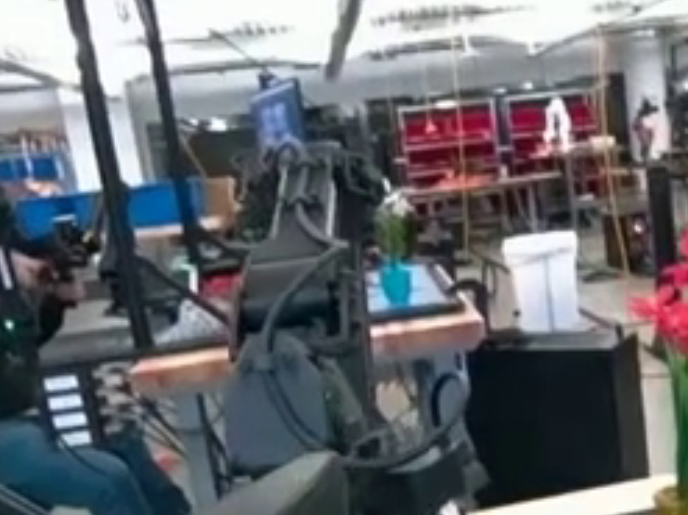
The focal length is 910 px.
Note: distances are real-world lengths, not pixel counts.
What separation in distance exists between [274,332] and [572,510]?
1.509 feet

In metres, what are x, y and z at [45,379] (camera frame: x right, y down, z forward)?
(-0.659, 0.285, 2.218)

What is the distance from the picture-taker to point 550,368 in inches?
103.59

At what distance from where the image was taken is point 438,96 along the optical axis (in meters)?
5.221

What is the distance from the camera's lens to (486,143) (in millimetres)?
5215

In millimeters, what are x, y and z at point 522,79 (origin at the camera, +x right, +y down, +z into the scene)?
(1031, -1025, 5208)

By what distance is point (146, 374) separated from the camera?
6.827ft

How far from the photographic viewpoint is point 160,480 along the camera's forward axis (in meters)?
2.412

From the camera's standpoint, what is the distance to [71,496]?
2247 mm

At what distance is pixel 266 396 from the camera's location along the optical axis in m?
0.546

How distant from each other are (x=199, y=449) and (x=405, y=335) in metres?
0.555

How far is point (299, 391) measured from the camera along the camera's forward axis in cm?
53.8

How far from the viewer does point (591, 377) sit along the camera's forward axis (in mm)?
2579

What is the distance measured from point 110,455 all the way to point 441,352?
0.844 metres

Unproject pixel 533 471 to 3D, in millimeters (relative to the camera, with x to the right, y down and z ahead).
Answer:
(576, 655, 2683)

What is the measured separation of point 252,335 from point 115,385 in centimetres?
170.0
